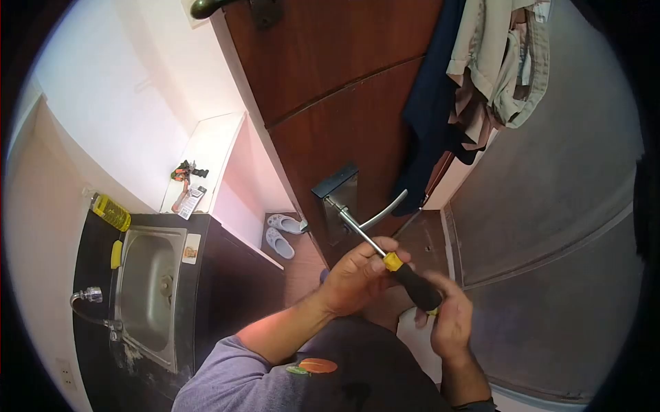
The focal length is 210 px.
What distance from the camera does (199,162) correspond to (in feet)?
2.017

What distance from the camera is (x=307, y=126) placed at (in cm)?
19.6

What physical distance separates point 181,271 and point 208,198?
0.732ft

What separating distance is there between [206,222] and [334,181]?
41.8cm

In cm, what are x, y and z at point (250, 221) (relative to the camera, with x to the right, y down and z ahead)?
(-45.7, 7.4, 118.7)

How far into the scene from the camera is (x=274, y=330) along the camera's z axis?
11.13 inches

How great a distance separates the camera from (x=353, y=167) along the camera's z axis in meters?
0.296

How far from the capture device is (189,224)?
506 mm

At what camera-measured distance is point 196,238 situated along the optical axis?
489mm

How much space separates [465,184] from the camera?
1.037 meters

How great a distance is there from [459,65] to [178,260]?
0.741 metres

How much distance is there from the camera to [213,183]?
56.4 centimetres

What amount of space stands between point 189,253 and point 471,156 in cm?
92.9

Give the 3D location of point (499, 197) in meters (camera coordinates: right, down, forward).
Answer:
(0.807, -0.054, 0.752)

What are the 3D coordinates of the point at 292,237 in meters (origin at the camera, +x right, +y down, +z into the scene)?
(-0.240, 0.194, 1.403)

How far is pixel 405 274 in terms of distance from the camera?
23.3 cm
